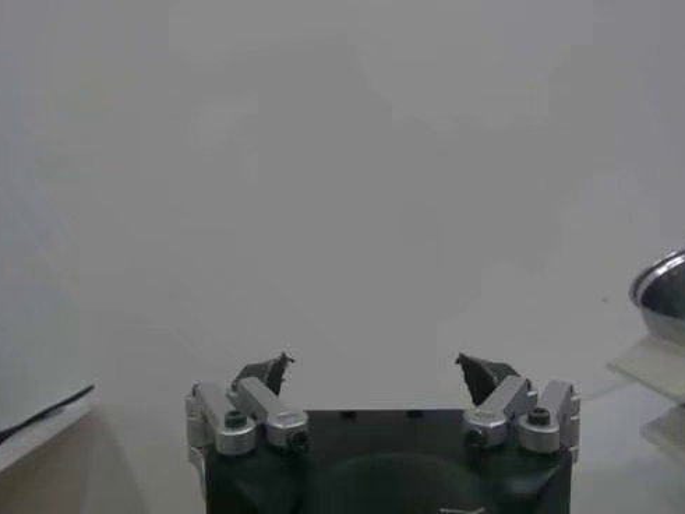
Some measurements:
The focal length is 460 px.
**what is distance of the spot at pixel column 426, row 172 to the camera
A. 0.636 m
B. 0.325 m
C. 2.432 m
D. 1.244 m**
A

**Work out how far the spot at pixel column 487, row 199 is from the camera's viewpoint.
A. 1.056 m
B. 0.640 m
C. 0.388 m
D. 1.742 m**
B

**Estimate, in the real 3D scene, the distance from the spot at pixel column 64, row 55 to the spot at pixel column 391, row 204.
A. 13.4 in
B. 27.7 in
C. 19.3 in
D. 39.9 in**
C

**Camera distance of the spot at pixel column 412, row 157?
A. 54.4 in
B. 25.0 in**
B

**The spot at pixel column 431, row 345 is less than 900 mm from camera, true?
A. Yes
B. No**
A

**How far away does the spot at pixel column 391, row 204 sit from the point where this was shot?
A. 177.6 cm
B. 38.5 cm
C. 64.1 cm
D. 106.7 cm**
C

